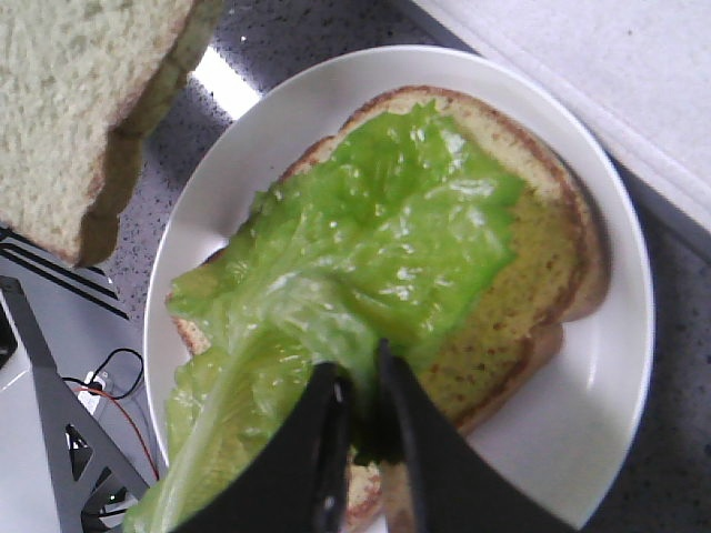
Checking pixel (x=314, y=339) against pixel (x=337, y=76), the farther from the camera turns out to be pixel (x=337, y=76).
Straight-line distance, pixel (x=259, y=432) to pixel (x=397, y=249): 2 inches.
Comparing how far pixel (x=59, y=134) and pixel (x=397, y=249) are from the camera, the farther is pixel (x=59, y=134).
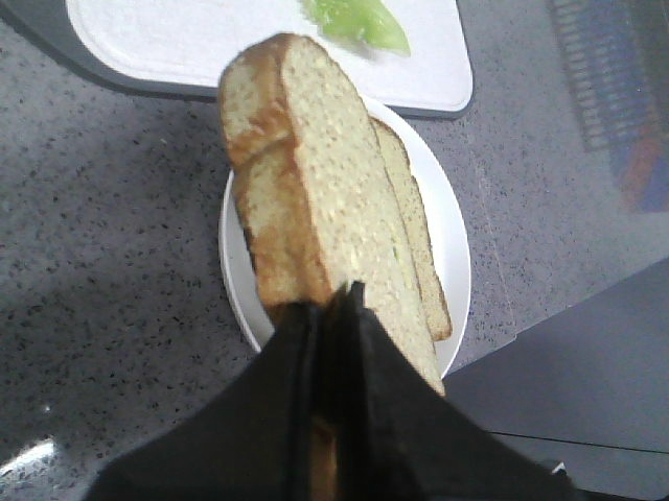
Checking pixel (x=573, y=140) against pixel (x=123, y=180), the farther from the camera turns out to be pixel (x=573, y=140).
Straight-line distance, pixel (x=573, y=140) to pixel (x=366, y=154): 18 inches.
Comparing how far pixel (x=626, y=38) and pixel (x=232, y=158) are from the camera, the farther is pixel (x=626, y=38).
